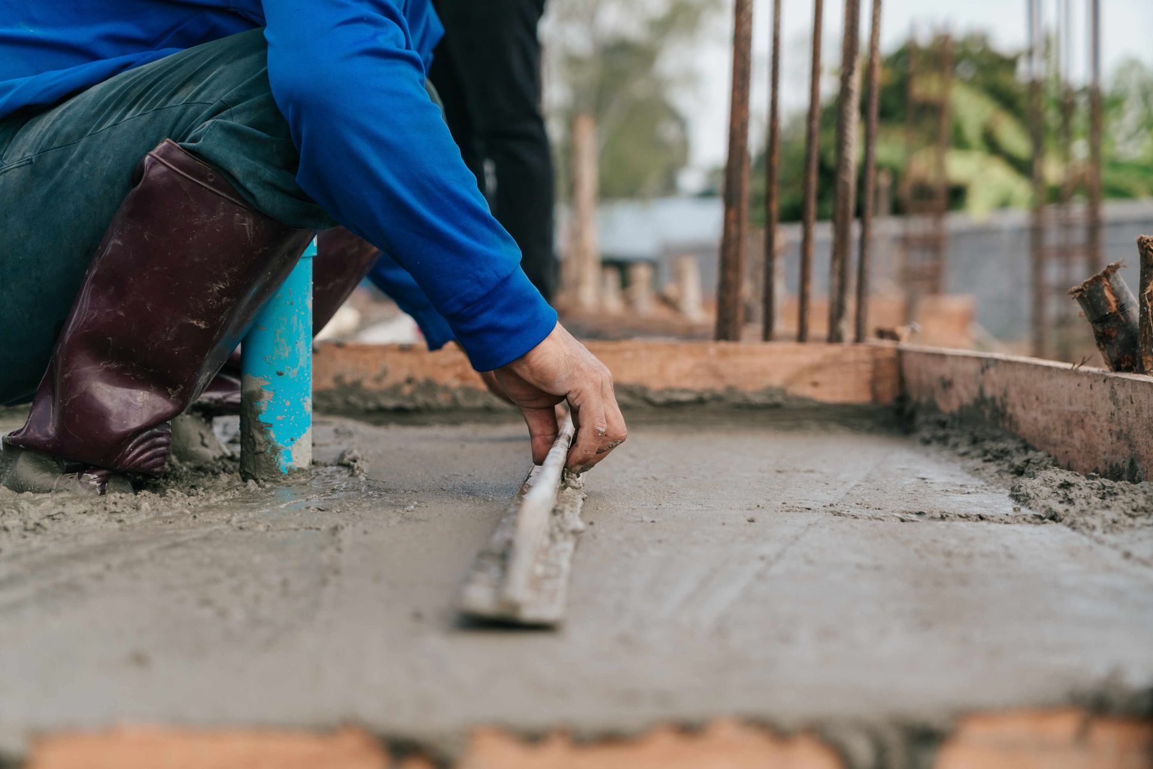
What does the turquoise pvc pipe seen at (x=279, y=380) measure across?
I'd say 8.5 cm.

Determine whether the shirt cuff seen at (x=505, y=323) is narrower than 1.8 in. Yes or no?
No.

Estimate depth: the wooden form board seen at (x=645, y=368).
Looks like 219.6 cm.

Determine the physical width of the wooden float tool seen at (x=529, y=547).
About 7.3 cm across.

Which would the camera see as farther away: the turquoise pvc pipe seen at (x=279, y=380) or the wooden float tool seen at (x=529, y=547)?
The turquoise pvc pipe is the farther one.

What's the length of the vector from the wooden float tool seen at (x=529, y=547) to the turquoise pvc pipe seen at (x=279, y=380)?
It comes to 57.8 cm.

